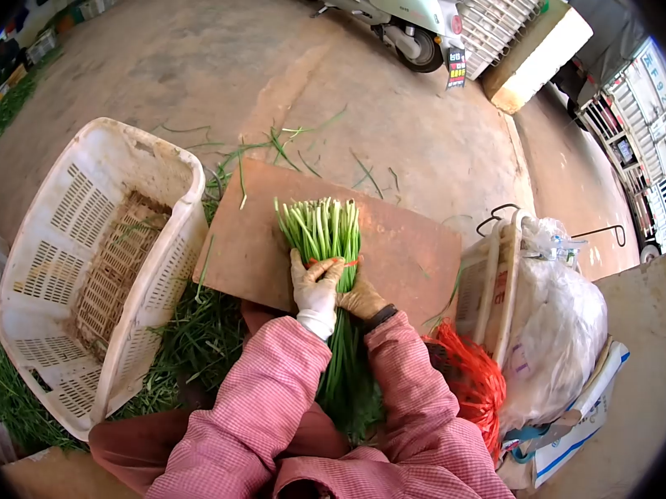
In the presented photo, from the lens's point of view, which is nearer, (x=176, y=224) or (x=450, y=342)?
(x=176, y=224)

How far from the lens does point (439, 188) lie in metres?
1.077

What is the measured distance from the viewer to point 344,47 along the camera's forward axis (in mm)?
1243

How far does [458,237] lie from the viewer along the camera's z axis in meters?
0.628

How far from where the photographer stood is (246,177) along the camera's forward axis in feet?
1.717

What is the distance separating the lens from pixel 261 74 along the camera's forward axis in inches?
40.19

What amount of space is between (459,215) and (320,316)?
964 millimetres

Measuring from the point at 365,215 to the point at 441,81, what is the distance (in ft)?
5.121

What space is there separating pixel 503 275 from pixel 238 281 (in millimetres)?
625

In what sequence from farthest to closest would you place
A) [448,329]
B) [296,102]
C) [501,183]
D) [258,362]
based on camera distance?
[501,183] → [296,102] → [448,329] → [258,362]

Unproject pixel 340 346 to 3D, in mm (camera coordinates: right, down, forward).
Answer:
(13, 161, 403)

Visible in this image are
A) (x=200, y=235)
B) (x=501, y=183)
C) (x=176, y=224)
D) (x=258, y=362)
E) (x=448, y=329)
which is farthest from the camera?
(x=501, y=183)

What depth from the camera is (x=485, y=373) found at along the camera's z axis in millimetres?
385

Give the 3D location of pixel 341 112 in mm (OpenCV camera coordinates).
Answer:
(45, -642, 1073)

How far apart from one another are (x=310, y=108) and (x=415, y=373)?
110.3cm

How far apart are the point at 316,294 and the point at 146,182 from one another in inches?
26.91

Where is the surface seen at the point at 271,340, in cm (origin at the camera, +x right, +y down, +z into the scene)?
(-8.0, 11.9, 31.4)

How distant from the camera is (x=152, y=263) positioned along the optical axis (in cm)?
36.4

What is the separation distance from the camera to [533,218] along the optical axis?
55.3cm

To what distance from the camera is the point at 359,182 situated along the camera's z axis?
0.958 meters

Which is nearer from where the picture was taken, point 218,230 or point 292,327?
point 292,327

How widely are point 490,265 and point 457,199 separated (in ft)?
1.970

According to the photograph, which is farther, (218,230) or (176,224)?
(218,230)
